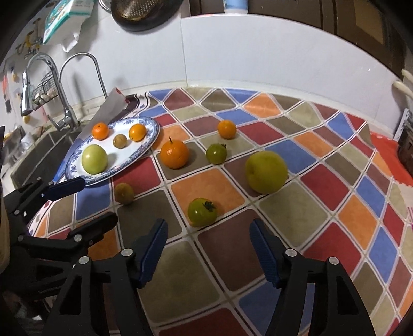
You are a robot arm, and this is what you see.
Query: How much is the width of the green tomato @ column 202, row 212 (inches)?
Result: 1.1 inches
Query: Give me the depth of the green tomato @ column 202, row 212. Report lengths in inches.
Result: 5.7 inches
